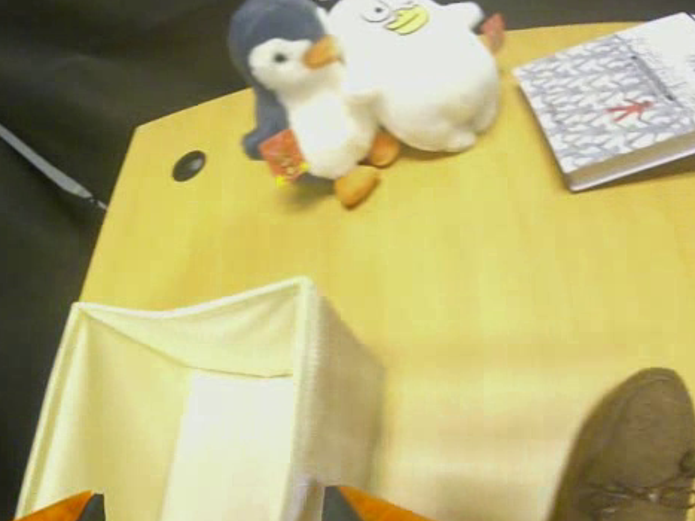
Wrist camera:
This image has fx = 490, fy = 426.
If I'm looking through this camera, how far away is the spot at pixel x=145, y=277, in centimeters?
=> 59.0
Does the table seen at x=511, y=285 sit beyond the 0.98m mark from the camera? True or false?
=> False
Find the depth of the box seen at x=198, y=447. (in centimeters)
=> 41.4
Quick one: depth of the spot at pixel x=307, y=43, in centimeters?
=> 39.4
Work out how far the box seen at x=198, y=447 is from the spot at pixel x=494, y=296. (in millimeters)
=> 316
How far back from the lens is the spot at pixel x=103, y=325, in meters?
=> 0.358
